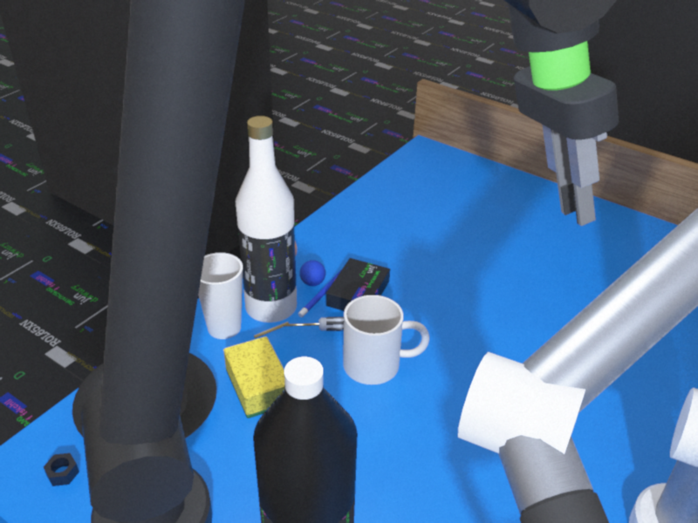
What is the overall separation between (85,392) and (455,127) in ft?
2.81

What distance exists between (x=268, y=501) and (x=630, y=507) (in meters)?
0.45

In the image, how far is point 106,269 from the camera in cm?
213.8

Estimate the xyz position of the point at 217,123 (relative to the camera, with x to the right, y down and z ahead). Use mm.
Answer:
(-93, -98, 529)

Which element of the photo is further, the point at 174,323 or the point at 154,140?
the point at 174,323

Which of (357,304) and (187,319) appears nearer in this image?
(187,319)

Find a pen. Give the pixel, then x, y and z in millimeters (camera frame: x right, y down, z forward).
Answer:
(317,297), at (-47, 54, 1107)

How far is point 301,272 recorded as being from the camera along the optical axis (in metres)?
1.12

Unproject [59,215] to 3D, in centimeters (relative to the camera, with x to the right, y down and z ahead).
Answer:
(-90.6, -14.3, 234.2)

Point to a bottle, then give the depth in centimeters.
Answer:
[305, 452], 59.2 centimeters

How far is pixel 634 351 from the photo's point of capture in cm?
56.0

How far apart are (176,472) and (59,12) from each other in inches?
61.96

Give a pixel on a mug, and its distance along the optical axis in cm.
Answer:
[376, 349], 94.6 cm

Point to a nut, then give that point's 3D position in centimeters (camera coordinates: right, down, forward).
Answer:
(58, 464), at (-33.8, 23.6, 87.1)

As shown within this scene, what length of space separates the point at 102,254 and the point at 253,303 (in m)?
1.27

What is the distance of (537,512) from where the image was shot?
515 millimetres

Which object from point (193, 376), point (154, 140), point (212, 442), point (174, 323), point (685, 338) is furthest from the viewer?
point (685, 338)

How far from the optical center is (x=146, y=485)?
69.7cm

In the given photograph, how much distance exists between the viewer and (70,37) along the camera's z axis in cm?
193.4

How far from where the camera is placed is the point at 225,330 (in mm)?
1037

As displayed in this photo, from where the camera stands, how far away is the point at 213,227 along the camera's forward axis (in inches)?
82.71
